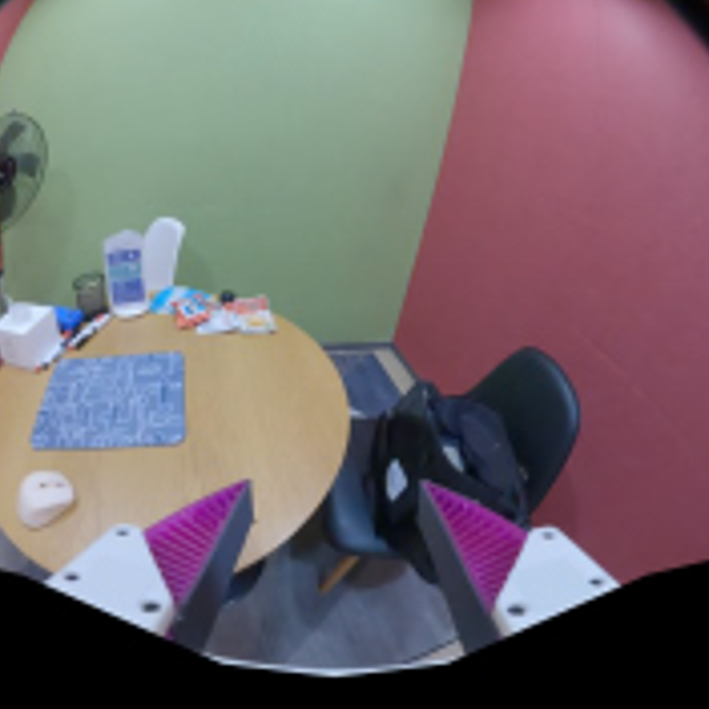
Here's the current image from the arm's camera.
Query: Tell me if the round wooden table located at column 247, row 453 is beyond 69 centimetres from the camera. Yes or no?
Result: no
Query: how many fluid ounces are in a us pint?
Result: there are 16 fluid ounces in a us pint.
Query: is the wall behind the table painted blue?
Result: no, it's green
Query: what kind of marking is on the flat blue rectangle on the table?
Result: it's covered in a pattern of thin, light lines.
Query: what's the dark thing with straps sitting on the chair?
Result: a black backpack
